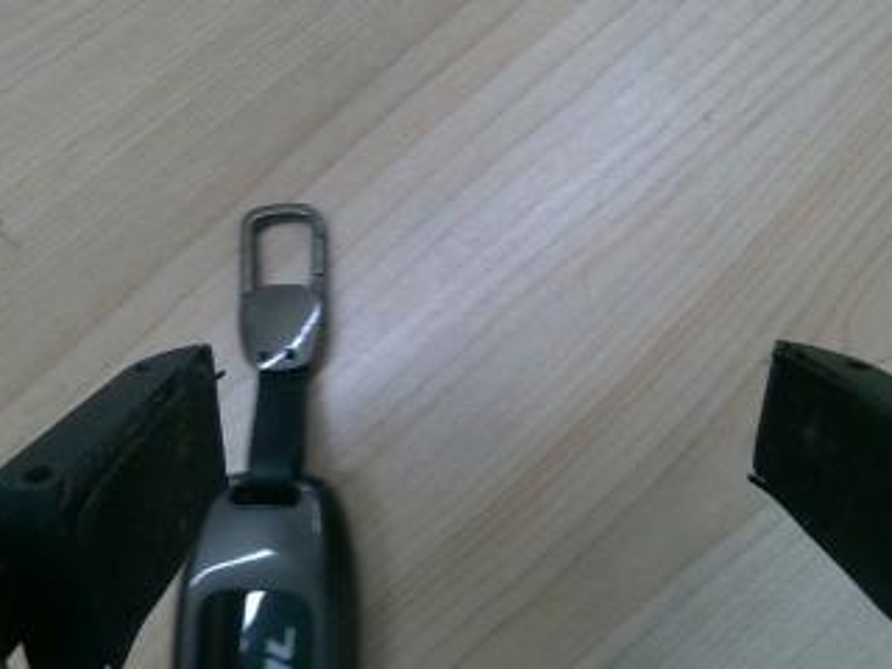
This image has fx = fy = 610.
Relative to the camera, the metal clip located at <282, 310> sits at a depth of 14.6 centimeters.
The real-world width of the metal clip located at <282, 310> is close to 2.1 centimeters.
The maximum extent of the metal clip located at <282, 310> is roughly 4.3 centimeters.
